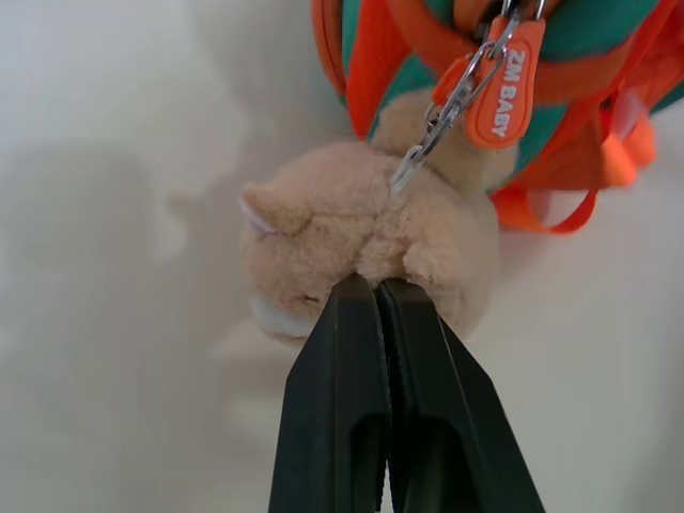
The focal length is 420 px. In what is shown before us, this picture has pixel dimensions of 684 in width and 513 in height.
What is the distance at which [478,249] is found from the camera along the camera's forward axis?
101 millimetres

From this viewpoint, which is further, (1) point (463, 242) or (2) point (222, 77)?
(2) point (222, 77)

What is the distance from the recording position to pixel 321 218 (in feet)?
0.32

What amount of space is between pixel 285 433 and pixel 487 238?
72 millimetres

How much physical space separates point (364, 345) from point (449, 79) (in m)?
0.06

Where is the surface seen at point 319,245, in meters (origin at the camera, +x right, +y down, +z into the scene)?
(-0.005, -0.003, 0.097)

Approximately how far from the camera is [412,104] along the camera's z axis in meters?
0.10

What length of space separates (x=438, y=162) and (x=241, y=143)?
0.12 meters

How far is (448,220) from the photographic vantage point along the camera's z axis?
0.316ft

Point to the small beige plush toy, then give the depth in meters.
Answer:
(363, 230), 0.096 meters

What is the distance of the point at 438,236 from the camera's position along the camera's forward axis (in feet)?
0.31

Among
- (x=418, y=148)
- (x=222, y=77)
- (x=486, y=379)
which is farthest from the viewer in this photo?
(x=222, y=77)

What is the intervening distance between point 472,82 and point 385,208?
1.24 inches

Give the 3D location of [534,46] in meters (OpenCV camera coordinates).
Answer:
(0.038, -0.042, 0.082)

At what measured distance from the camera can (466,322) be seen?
104mm

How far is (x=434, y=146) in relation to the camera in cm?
9.1

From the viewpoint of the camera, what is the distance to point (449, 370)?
0.210ft

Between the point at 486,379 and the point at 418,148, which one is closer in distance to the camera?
the point at 486,379

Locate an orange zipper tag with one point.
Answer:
(499, 94)
